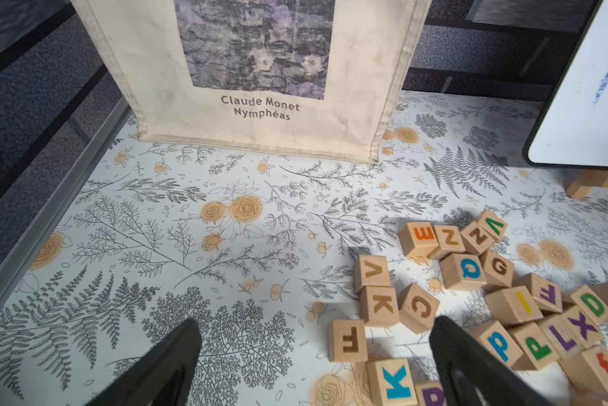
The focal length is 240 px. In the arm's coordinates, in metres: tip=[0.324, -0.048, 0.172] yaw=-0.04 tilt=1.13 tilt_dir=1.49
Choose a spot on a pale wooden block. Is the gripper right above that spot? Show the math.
Pale wooden block: pixel (348, 349)
Spot straight below the gripper: (297, 363)
Error right in the image ~ 0.043 m
Error up in the image ~ 0.009 m
Image right, in the arm's axes = (cos(yaw), sin(yaw)) = (cos(-0.04), sin(-0.04)) = (0.999, -0.040)
Image up, in the arm's axes = (-sin(yaw), cos(yaw)) = (0.040, 0.999)
Move = error right * image right + error up * image up = 0.043 * (0.999, -0.040) + 0.009 * (0.040, 0.999) = (0.043, 0.007) m
Target = tip + move = (0.324, -0.048) + (0.043, 0.007) = (0.367, -0.041) m
Distance to move = sqrt(0.043**2 + 0.007**2) = 0.044 m
Lined up (within 0.02 m)? 0.044 >= 0.02, so no
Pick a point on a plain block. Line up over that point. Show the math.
Plain block: pixel (419, 304)
Spot straight below the gripper: (297, 363)
Error right in the image ~ 0.115 m
Error up in the image ~ 0.044 m
Image right, in the arm's axes = (cos(yaw), sin(yaw)) = (cos(-0.04), sin(-0.04)) = (0.999, -0.040)
Image up, in the arm's axes = (-sin(yaw), cos(yaw)) = (0.040, 0.999)
Move = error right * image right + error up * image up = 0.115 * (0.999, -0.040) + 0.044 * (0.040, 0.999) = (0.117, 0.039) m
Target = tip + move = (0.324, -0.048) + (0.117, 0.039) = (0.441, -0.009) m
Distance to move = sqrt(0.117**2 + 0.039**2) = 0.123 m
Already lined up (within 0.02 m)? 0.123 >= 0.02, so no
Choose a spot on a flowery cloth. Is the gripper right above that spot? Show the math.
Flowery cloth: pixel (225, 238)
Spot straight below the gripper: (297, 363)
Error right in the image ~ -0.090 m
Error up in the image ~ 0.116 m
Image right, in the arm's axes = (cos(yaw), sin(yaw)) = (cos(-0.04), sin(-0.04)) = (0.999, -0.040)
Image up, in the arm's axes = (-sin(yaw), cos(yaw)) = (0.040, 0.999)
Move = error right * image right + error up * image up = -0.090 * (0.999, -0.040) + 0.116 * (0.040, 0.999) = (-0.085, 0.119) m
Target = tip + move = (0.324, -0.048) + (-0.085, 0.119) = (0.239, 0.071) m
Distance to move = sqrt((-0.085)**2 + 0.119**2) = 0.146 m
Lined up (within 0.02 m)? 0.146 >= 0.02, so no
